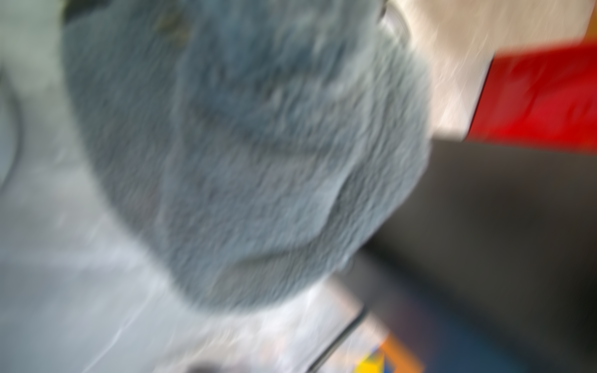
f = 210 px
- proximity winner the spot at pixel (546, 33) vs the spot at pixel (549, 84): spot at pixel (549, 84)
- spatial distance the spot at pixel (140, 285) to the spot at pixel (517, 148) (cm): 22.7
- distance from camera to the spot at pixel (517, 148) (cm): 11.7
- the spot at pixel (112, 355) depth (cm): 12.3
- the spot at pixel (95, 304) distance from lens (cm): 11.2
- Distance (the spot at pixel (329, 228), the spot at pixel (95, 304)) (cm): 13.8
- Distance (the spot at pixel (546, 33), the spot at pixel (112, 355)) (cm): 62.6
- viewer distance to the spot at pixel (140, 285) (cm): 12.1
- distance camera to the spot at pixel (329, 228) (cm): 6.3
